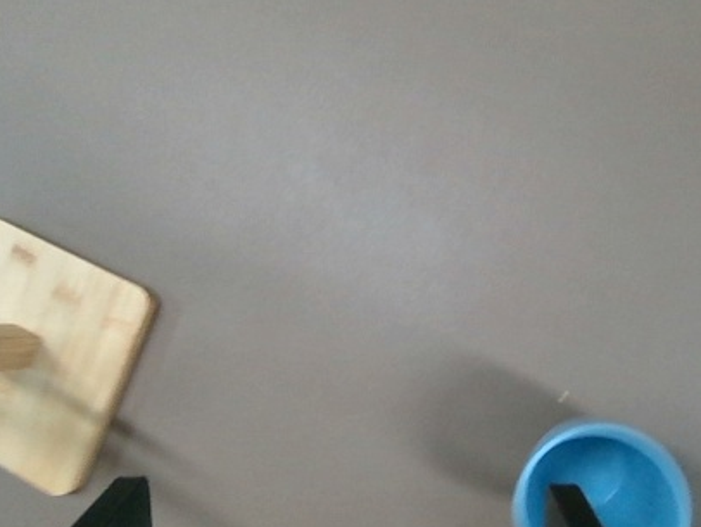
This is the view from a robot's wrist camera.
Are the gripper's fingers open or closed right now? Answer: Open
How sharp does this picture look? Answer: The picture is rather soft and slightly blurry, without much fine detail.
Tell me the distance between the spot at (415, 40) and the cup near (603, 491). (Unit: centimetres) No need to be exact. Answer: 32 cm
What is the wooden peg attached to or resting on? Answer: The wooden peg is on a light wooden board with rounded corners.
